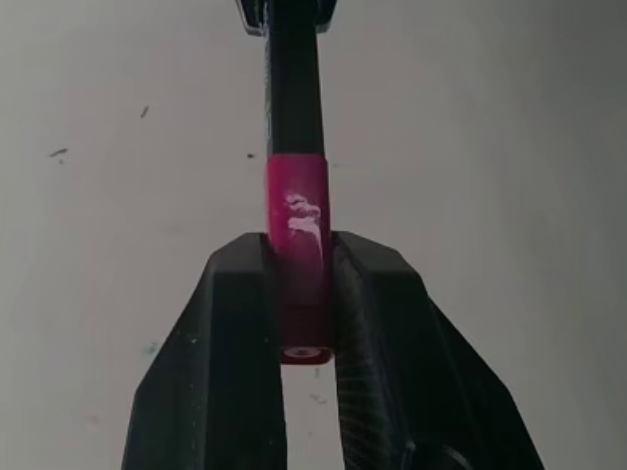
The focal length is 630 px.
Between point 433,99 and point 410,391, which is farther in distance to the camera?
point 433,99

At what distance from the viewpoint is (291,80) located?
0.107 meters

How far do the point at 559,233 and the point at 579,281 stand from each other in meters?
0.014

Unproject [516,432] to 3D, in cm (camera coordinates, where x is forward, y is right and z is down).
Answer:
(6.6, 2.0, 2.0)

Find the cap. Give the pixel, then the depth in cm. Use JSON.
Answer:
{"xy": [297, 250], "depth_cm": 9.5}

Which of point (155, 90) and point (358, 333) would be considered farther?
point (155, 90)

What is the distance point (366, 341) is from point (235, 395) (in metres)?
0.018

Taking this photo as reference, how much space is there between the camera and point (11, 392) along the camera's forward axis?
158 mm

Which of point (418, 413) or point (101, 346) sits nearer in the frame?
point (418, 413)

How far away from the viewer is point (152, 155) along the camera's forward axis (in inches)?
7.88

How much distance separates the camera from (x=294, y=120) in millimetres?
104

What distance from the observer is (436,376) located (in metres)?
0.068

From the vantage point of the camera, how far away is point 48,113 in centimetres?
21.7

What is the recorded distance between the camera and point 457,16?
0.221 meters

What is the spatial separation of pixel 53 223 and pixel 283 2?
11.6 centimetres

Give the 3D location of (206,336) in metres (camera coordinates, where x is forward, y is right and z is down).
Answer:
(0.069, -0.012, 0.011)

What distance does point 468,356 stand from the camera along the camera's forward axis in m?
0.072
